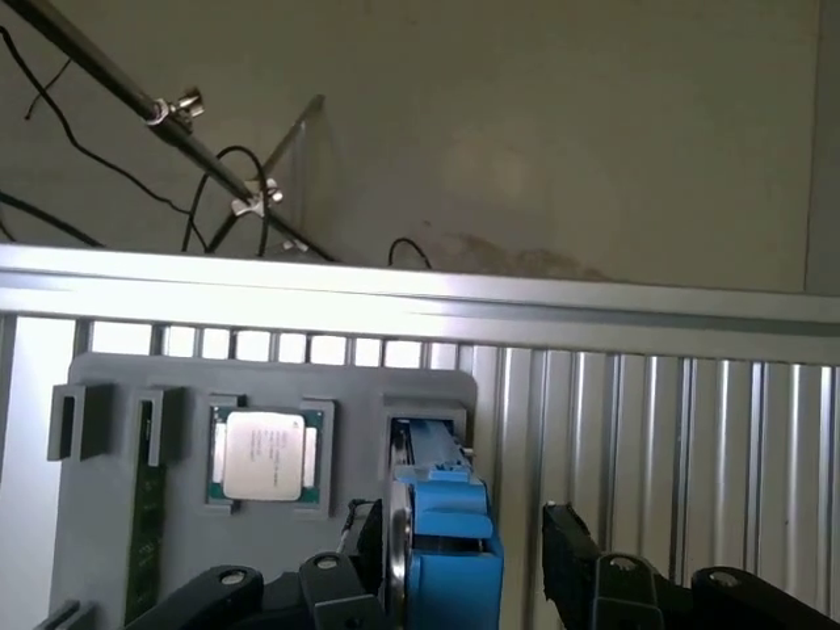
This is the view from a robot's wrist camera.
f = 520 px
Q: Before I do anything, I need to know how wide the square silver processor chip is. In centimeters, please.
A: About 4 cm
